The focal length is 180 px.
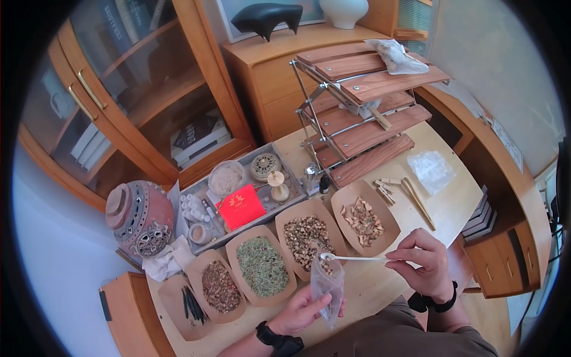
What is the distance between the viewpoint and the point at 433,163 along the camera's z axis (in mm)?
433

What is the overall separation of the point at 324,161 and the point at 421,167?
11.52 inches

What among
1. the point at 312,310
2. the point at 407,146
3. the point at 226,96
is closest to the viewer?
the point at 312,310

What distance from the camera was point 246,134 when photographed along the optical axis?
26.07 inches

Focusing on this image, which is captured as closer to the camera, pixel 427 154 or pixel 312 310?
pixel 312 310

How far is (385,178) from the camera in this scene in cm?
43.5

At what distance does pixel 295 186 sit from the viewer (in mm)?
452

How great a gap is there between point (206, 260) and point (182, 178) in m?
0.425

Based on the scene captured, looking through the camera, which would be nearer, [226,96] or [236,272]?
[236,272]

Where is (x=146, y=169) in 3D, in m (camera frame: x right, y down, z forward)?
(-0.543, -0.053, 0.522)

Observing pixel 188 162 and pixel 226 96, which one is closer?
pixel 226 96

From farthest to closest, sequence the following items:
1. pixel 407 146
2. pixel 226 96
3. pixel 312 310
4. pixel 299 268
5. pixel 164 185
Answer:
1. pixel 164 185
2. pixel 226 96
3. pixel 407 146
4. pixel 299 268
5. pixel 312 310

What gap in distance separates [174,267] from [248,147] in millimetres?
547

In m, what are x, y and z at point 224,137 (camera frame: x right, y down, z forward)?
(-0.275, -0.187, 0.695)

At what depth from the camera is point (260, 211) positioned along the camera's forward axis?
0.414 metres

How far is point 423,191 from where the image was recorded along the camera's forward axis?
1.339ft

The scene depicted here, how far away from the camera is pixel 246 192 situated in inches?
15.67

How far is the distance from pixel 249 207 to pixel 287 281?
0.186m

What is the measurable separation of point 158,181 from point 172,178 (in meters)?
0.069

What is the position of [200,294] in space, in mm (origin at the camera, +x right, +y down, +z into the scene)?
(-218, 261, 336)

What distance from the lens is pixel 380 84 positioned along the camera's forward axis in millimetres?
209

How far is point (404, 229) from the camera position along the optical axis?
0.371 m

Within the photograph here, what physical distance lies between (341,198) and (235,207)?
0.797 feet
